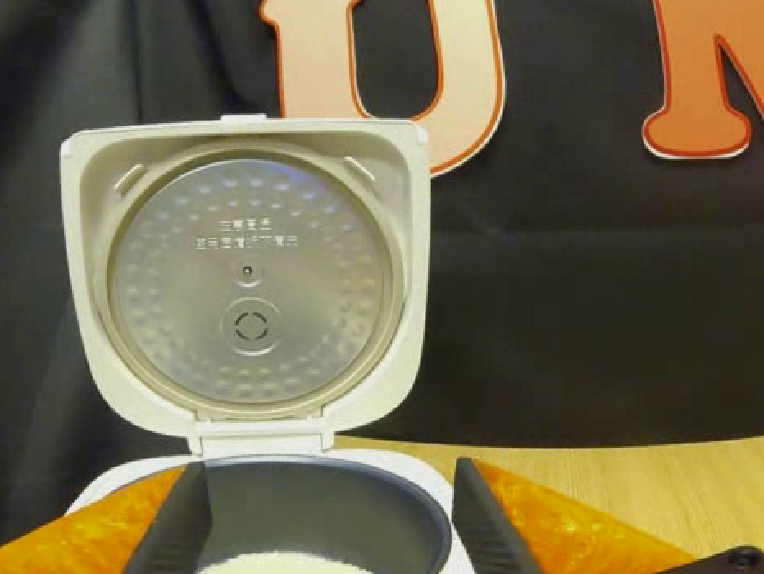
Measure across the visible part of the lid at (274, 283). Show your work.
Physical span ≈ 24.1 cm
Edge pixels: (73, 294), (425, 275)
Span in the image = √((425 − 73)² + (294 − 275)²) = 353 px
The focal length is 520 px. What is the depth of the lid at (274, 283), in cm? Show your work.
Depth = focal length × physical span / span in the image = 520 × 24.1 / 353 = 35.5 cm
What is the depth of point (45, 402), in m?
0.643
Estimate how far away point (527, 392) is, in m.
0.574
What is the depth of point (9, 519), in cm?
54.9
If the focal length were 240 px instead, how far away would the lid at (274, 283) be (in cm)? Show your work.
Depth = focal length × physical span / span in the image = 240 × 24.1 / 353 = 16.4 cm
